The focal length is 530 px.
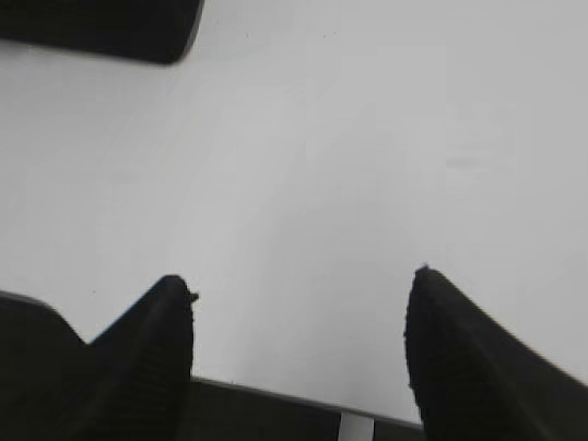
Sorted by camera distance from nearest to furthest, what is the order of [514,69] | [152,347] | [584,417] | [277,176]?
1. [584,417]
2. [152,347]
3. [277,176]
4. [514,69]

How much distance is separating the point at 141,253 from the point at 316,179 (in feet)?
0.418

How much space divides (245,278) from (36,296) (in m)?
0.125

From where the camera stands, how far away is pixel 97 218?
35.4 cm

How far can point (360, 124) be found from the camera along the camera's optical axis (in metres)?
0.400

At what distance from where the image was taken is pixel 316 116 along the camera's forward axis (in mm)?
400

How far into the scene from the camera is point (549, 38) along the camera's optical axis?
44.7 cm

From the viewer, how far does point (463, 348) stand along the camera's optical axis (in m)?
0.088

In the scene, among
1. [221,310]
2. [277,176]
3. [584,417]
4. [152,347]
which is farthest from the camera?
[277,176]

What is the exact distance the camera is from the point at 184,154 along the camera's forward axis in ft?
1.242

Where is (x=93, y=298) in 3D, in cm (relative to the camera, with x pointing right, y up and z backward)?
(-12.2, -4.7, -33.3)

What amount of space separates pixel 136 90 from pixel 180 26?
0.187 ft

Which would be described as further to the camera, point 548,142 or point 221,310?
point 548,142

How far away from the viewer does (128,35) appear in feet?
1.251

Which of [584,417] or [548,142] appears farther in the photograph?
[548,142]

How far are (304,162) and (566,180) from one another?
0.634 ft

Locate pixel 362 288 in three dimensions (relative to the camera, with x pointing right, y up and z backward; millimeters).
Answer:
(44, -44, -345)

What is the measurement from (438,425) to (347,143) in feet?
1.001

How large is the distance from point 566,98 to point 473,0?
0.119 m

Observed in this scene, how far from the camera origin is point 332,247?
357 mm

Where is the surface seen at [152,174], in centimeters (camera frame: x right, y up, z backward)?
(-9.7, 3.2, -37.0)

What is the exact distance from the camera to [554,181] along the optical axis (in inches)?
15.32

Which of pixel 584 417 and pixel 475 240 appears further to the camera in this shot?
pixel 475 240
